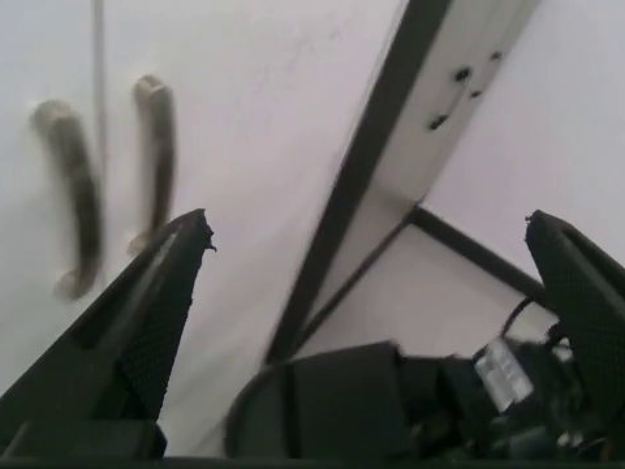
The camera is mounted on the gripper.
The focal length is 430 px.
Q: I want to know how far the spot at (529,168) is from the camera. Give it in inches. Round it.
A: around 42 inches
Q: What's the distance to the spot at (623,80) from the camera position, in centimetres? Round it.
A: around 90 centimetres
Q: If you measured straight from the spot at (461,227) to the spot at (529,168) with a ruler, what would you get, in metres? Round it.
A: around 0.25 metres
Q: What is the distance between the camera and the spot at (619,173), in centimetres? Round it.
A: around 97 centimetres
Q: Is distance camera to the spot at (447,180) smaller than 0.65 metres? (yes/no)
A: no
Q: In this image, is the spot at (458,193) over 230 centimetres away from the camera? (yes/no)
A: no
